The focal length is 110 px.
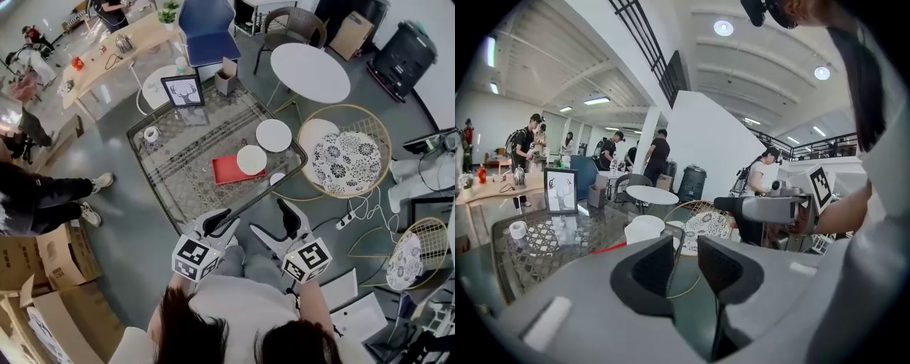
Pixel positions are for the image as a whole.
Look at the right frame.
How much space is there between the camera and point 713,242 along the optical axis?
8.7cm

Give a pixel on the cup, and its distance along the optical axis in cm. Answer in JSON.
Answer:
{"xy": [644, 231], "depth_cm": 31.2}

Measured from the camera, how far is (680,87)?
340.3 centimetres

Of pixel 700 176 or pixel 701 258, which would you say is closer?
pixel 701 258

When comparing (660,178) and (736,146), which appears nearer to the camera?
(660,178)

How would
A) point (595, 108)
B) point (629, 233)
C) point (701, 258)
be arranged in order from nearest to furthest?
point (701, 258) < point (629, 233) < point (595, 108)

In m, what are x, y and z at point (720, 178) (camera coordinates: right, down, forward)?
(1.056, -0.129, 2.988)

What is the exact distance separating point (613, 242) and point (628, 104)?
161.11 inches

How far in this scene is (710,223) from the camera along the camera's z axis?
82.2cm

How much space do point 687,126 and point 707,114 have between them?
0.75m

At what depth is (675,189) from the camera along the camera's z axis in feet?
10.34

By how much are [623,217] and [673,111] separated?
3.60 meters

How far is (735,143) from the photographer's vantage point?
2885mm

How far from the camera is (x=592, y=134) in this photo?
494.3cm

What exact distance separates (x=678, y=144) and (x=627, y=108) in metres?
2.17

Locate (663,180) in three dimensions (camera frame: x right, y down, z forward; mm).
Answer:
(-473, -39, 2497)

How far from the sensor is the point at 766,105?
3991mm

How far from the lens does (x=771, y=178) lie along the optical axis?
111.42 inches
